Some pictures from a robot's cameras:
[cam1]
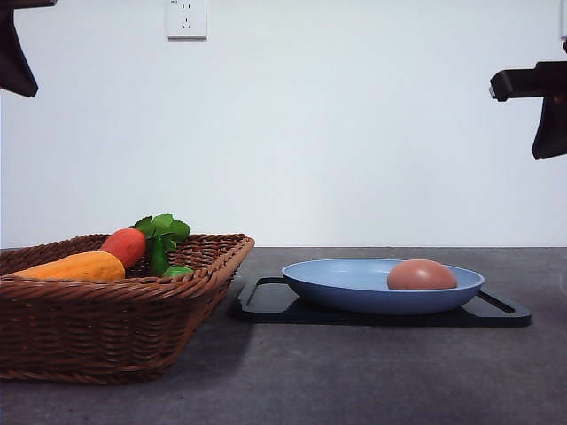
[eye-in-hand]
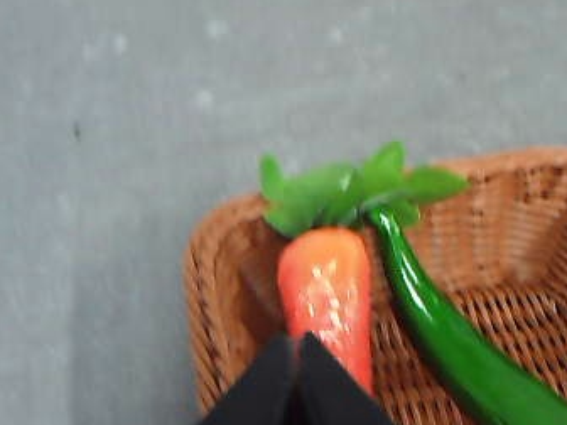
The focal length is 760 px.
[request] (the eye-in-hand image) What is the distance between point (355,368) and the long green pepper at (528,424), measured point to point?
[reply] 2.6 in
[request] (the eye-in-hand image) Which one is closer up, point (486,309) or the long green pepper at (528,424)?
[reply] the long green pepper at (528,424)
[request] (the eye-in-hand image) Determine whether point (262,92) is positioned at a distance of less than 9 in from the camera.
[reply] no
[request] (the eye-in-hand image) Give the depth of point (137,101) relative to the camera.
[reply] 18.8 in
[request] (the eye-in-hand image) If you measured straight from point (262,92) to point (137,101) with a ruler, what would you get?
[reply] 3.1 in
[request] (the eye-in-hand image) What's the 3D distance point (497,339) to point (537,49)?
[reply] 9.3 in
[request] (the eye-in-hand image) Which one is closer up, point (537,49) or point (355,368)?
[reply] point (355,368)
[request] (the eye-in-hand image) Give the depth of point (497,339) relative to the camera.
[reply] 13.5 in
